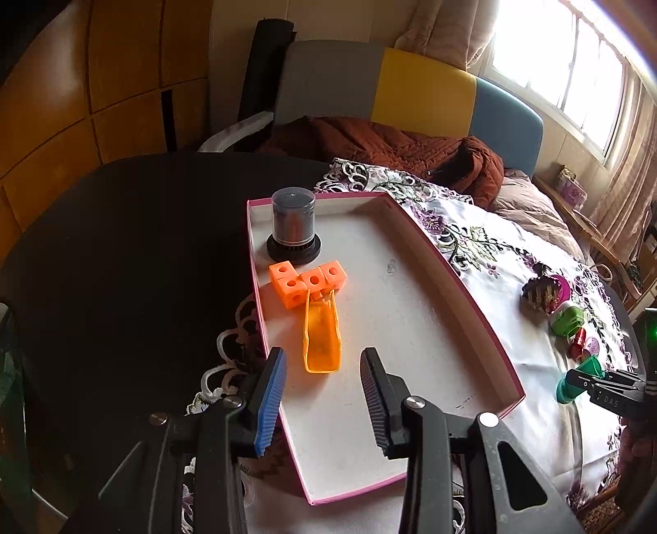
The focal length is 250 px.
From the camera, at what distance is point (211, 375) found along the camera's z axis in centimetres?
17.3

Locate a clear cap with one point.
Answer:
(292, 224)

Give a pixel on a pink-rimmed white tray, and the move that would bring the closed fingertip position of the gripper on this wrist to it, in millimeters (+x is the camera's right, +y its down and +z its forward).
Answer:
[410, 308], offset (85, -15, 101)

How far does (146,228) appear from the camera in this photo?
0.914ft

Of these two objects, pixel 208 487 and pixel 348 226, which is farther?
pixel 348 226

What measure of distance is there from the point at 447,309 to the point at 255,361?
0.189 m

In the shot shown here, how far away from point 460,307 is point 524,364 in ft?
0.356

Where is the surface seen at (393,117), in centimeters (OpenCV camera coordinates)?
(25.7, -62.1, 74.7)

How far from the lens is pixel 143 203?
31.8cm

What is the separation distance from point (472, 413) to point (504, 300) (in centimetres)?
17.1

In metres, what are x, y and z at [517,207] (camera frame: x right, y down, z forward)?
(0.566, -0.233, 0.548)

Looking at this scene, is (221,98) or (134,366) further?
(221,98)

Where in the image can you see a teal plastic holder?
(565, 392)

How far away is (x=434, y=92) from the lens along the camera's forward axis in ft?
2.131

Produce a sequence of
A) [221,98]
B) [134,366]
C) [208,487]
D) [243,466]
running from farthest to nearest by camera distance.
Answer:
1. [221,98]
2. [134,366]
3. [243,466]
4. [208,487]

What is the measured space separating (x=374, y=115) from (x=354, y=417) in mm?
951

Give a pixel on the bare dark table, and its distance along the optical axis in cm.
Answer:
(123, 246), 25.3 cm

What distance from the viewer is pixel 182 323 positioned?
0.199 metres

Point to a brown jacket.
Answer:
(390, 143)

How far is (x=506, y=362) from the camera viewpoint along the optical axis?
0.168m

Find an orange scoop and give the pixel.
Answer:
(320,337)

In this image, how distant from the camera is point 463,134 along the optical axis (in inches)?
28.21

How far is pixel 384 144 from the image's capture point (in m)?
0.654
